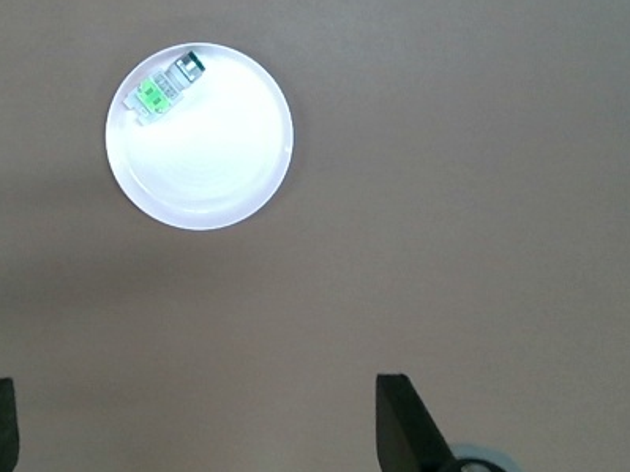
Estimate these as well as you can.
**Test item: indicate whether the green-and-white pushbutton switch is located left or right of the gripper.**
left

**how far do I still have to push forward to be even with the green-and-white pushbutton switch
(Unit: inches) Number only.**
17.0

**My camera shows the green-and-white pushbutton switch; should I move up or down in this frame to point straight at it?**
up

